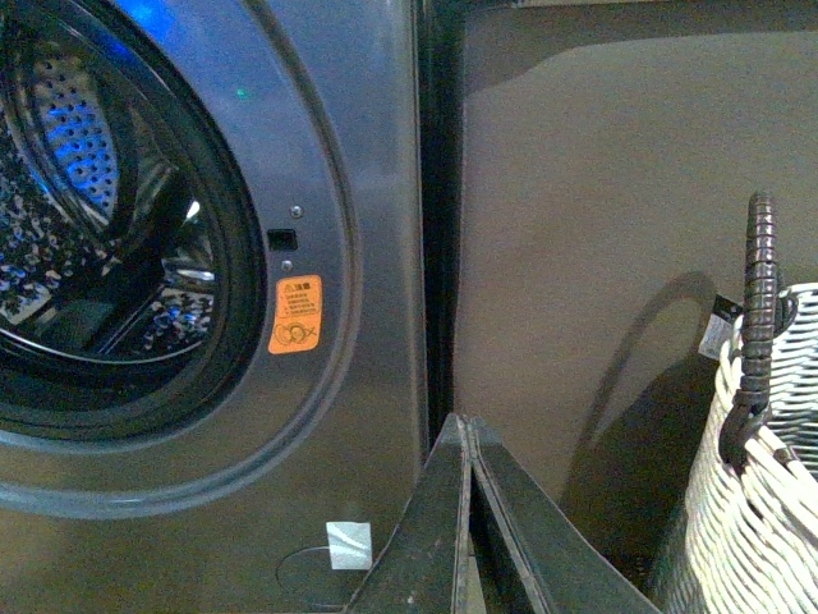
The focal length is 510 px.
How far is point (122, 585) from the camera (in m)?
0.508
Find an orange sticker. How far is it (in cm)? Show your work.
Position in the image: (295, 315)
Edges: (275, 313), (321, 316)
Size in pixels = √((321 - 275)² + (316 - 313)²) = 46 px
Actual size ≈ 3.2 cm
Distance from the camera = focal length · actual size / size in pixels = 510 · 3.2 / 46 = 35.5 cm
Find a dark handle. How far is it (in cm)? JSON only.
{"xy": [761, 320], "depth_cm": 22.2}
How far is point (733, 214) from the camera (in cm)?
33.0
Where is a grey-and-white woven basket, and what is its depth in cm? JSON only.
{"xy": [767, 512], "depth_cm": 21.5}
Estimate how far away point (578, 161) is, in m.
0.316
